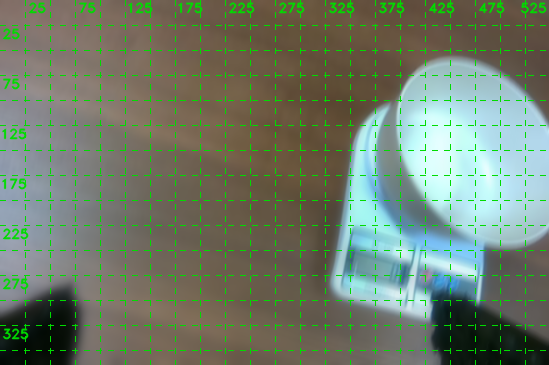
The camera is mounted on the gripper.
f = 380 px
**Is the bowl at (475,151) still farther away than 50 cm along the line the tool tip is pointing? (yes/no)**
no

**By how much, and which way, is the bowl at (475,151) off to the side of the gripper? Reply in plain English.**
The side offset from the fingertips to the bowl at (475,151) works out to 21.7 cm to the right.

